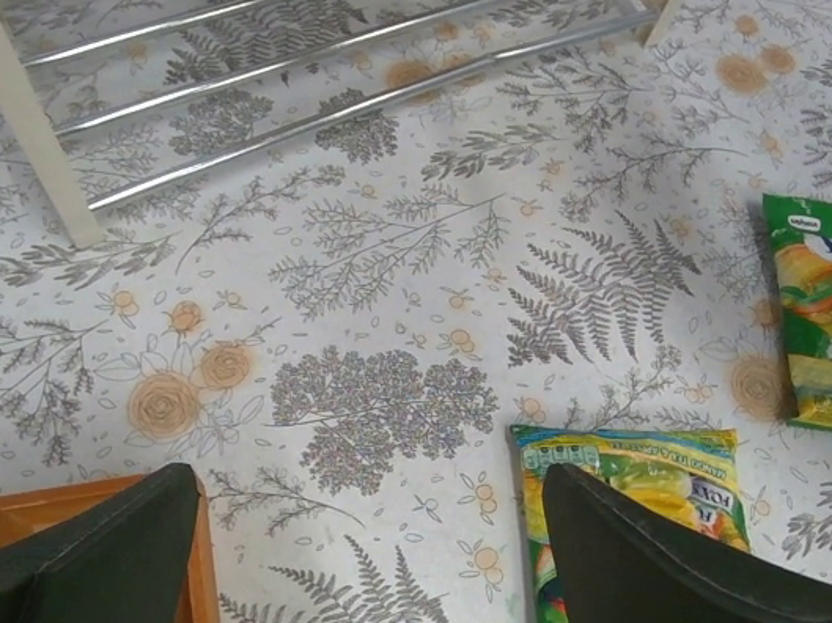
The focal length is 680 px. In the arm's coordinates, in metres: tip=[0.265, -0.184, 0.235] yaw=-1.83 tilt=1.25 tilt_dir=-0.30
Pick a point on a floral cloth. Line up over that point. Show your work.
Floral cloth: pixel (466, 268)
Spot straight below the gripper: (324, 574)
Offset right in the image ≈ 0.084 m
Offset up in the image ≈ 0.191 m
Image right, in the arm's axes = (cos(yaw), sin(yaw)) = (cos(-1.83), sin(-1.83)) = (-0.256, -0.967)
Image up, in the arm's axes = (-sin(yaw), cos(yaw)) = (0.967, -0.256)
Move = offset right × image right + offset up × image up = 0.084 × (-0.256, -0.967) + 0.191 × (0.967, -0.256) = (0.163, -0.130) m
New position = tip + move = (0.265, -0.184) + (0.163, -0.130) = (0.428, -0.314) m
Length of the move = √(0.163² + (-0.130)²) = 0.208 m
Lined up before the move (within 0.02 m)? 0.208 ≥ 0.02, so no
